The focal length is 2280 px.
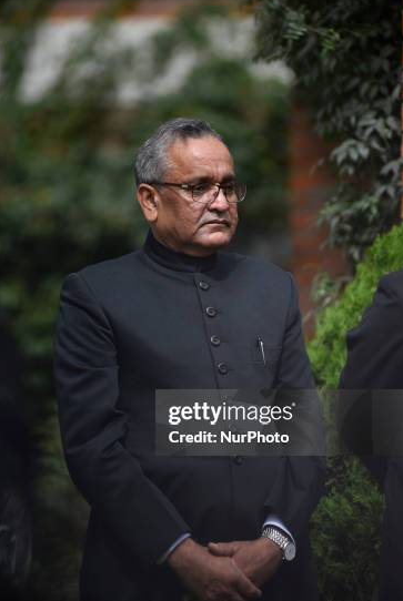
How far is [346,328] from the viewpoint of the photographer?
7307 millimetres

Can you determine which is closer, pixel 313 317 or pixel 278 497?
pixel 278 497

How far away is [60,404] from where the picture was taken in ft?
17.7

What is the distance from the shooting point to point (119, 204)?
19427 millimetres

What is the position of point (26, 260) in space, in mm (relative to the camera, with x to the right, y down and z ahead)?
(-1441, -333, 18724)

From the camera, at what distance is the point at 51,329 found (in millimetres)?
18033

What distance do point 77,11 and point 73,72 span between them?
5.63 feet

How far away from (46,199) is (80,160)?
1.54 metres

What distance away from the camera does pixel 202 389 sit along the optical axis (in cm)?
553

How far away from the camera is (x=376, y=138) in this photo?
8.52 metres

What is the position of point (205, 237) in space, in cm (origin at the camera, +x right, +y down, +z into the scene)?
(1, -15, 562)

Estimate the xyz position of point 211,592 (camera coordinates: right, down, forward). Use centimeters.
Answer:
(2, 67, 519)

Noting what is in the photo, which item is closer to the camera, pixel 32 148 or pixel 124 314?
pixel 124 314

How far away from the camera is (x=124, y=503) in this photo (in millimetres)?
5276

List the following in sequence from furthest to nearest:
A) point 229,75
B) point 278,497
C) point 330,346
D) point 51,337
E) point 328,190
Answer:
point 229,75 → point 51,337 → point 328,190 → point 330,346 → point 278,497

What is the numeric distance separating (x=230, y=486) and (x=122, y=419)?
33 cm

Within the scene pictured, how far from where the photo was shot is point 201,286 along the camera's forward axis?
575 centimetres

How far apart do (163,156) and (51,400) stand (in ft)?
37.0

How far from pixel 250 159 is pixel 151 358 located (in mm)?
15128

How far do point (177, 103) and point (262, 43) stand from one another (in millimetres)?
11962

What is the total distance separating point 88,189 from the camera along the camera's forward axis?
771 inches

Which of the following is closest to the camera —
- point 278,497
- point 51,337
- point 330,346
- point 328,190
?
point 278,497
